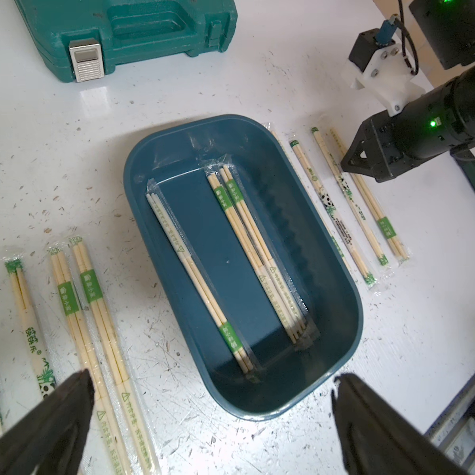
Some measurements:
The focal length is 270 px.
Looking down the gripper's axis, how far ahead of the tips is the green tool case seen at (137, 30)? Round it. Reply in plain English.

Only counting the approach direction, the green tool case seen at (137, 30) is forward of the fingertip plane by 33 cm.

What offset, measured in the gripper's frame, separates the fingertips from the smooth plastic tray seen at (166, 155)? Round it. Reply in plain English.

The hand-frame displacement from the fingertips to the smooth plastic tray seen at (166, 155) is 5 cm left, 3 cm up and 22 cm forward.

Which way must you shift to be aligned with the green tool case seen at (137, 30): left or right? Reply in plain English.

Horizontally, the green tool case seen at (137, 30) is offset from the gripper to the left.

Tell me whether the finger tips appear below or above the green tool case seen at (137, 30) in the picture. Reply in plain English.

In the picture, the finger tips are below the green tool case seen at (137, 30).

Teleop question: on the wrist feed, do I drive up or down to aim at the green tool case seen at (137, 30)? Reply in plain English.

For the fingers to point right at the green tool case seen at (137, 30), the wrist-cam view says move up.

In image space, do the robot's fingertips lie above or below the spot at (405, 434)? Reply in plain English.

In the image, the robot's fingertips are above the spot at (405, 434).

